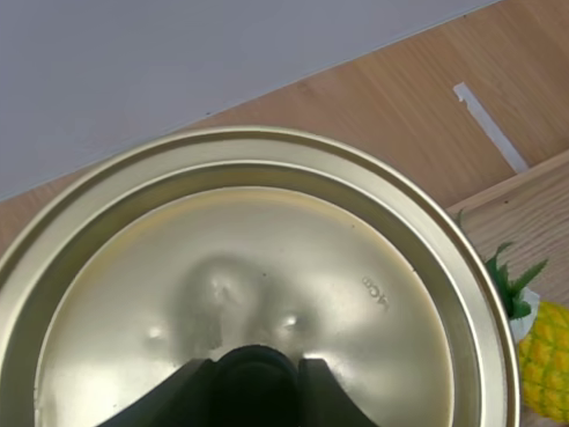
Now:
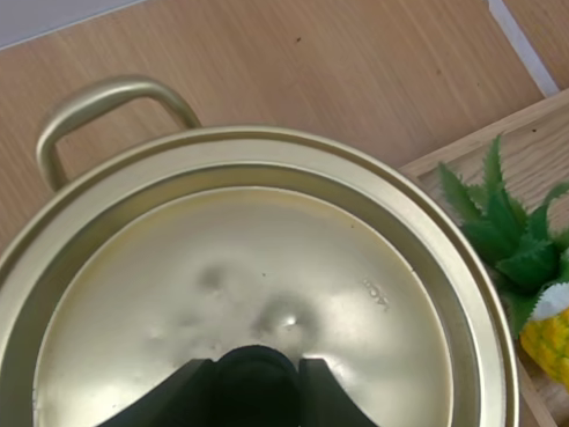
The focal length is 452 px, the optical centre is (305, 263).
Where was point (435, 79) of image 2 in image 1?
[424, 164]
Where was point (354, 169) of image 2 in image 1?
moved
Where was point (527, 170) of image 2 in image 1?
[502, 234]
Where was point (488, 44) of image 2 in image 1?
[467, 135]
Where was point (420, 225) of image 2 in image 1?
moved
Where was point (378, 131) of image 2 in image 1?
hidden
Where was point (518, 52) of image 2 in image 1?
[493, 140]
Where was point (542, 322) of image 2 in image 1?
hidden
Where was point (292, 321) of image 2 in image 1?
moved
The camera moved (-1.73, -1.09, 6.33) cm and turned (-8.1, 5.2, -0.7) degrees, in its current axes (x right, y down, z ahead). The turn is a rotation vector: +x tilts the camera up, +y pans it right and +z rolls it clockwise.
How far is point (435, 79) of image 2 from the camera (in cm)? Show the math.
Same point in image 1: (424, 164)
Lens distortion: small
Corrected for the turn = (424, 164) rotated by (8.1, -5.2, 0.7) degrees = (387, 98)
Disparity in x = 387 − 435 = -48 px
Pixels from centre = 387 − 305 = 82 px
Depth = (focal length × move right − pixels from centre × move ahead) ÷ disparity = (452 × (-1.73) − 82 × 6.33) ÷ (-48) = (-781.96 − 519.06) ÷ (-48) = -1301.02 ÷ (-48) = 27.1 cm
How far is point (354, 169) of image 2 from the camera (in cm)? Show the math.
Same point in image 1: it moved, so can't triangulate
Depth by eye ≈ 16.1 cm
